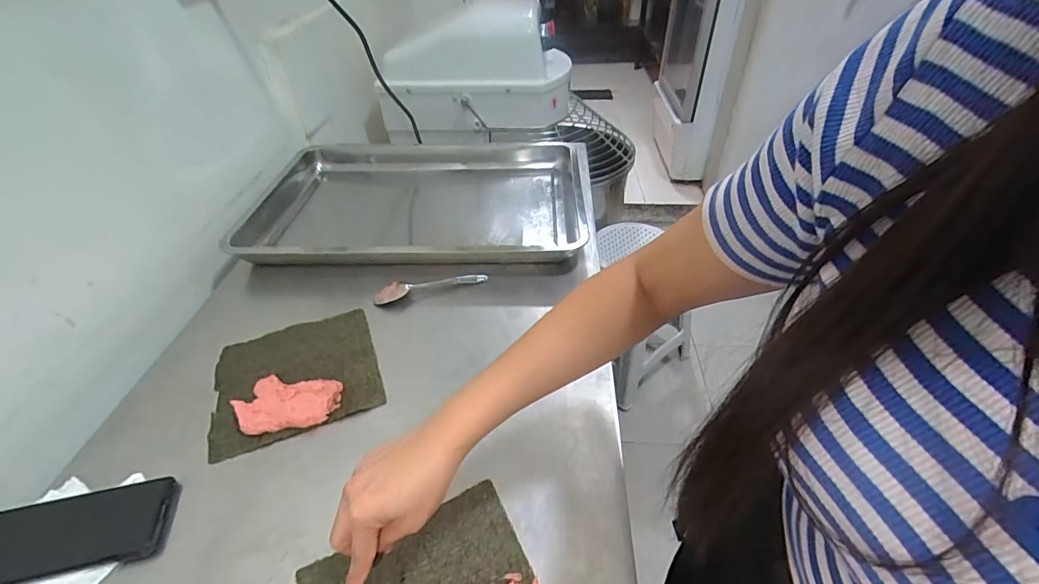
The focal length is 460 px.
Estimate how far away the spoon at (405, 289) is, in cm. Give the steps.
Edge pixels: (373, 301), (487, 275)
Physical size across the line of sight ≈ 18.2 cm
Size in pixels = √((487 - 373)² + (301 - 275)²) = 117 px
Distance = focal length × physical size / size in pixels = 460 × 18.2 / 117 = 71.6 cm
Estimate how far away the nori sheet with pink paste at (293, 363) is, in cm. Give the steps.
Edge pixels: (207, 434), (381, 376)
Physical size across the line of sight ≈ 23.6 cm
Size in pixels = √((381 - 207)² + (434 - 376)²) = 183 px
Distance = focal length × physical size / size in pixels = 460 × 23.6 / 183 = 59.3 cm
